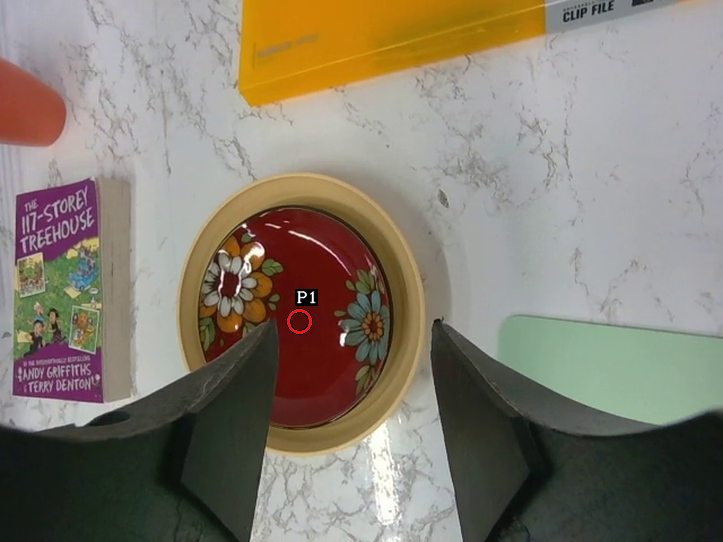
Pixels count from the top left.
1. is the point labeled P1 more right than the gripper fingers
No
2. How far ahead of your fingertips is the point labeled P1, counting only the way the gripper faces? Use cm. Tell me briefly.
Around 10.1cm forward.
